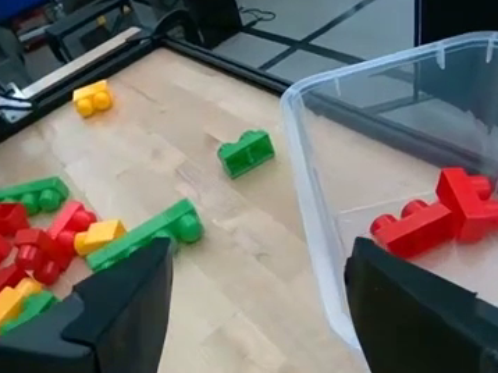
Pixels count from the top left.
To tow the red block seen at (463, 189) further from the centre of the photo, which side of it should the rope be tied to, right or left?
Right.
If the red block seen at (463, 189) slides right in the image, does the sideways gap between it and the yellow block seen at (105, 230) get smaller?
No.
